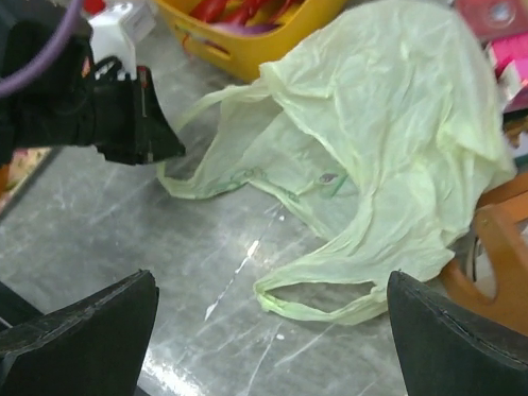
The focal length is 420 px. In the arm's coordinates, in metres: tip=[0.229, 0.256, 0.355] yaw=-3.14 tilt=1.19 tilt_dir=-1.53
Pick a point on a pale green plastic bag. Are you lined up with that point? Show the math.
Pale green plastic bag: pixel (370, 131)
Spot straight below the gripper: (307, 339)
Error right in the image ≈ 0.072 m
Error up in the image ≈ 0.209 m
Image right, in the arm's axes = (cos(yaw), sin(yaw)) = (cos(-3.14), sin(-3.14)) = (-1.000, -0.002)
Image up, in the arm's axes = (-sin(yaw), cos(yaw)) = (0.002, -1.000)
Move = error right × image right + error up × image up = 0.072 × (-1.000, -0.002) + 0.209 × (0.002, -1.000) = (-0.072, -0.209) m
Goal = tip + move = (0.229, 0.256) + (-0.072, -0.209) = (0.157, 0.047) m
Length of the move = √((-0.072)² + (-0.209)²) = 0.221 m
Lined up (within 0.02 m)? 0.221 ≥ 0.02, so no
